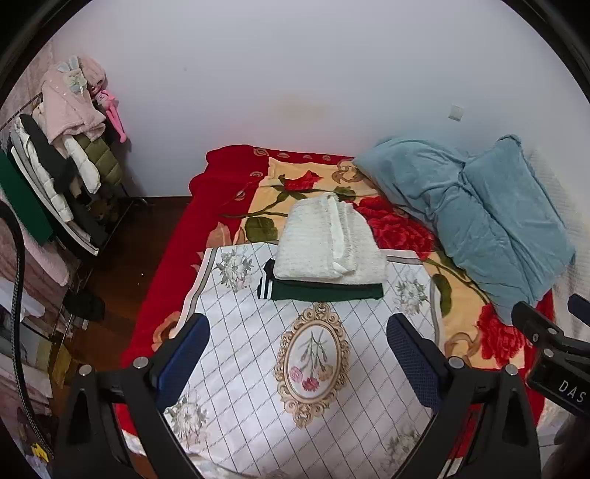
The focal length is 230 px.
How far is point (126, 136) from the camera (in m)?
1.198
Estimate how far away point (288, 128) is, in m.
1.183
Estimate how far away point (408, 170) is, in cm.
85.2
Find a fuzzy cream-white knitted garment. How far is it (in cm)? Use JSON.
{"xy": [326, 243], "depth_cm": 65.8}
